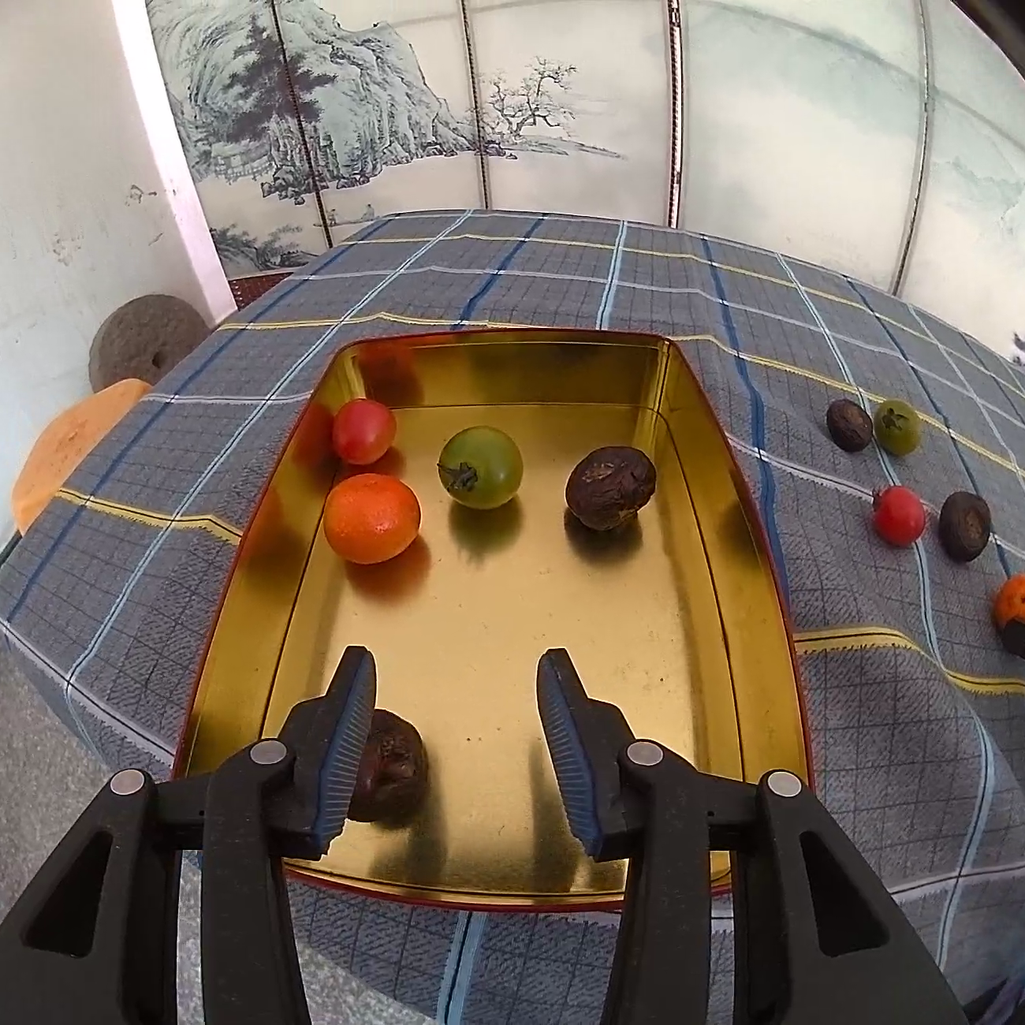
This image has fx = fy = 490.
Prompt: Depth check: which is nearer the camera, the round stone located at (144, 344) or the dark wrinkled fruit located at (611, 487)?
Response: That's the dark wrinkled fruit.

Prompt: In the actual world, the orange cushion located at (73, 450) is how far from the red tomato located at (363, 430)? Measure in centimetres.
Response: Estimated: 70.7 cm.

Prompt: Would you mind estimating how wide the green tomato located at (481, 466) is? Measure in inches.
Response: I'd say 1.4 in.

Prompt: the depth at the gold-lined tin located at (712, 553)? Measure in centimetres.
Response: The camera is 18.0 cm from the gold-lined tin located at (712, 553).

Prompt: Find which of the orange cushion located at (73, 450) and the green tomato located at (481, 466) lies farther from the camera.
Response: I think the orange cushion.

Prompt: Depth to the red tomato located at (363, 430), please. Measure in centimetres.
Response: It's about 22.9 cm away.

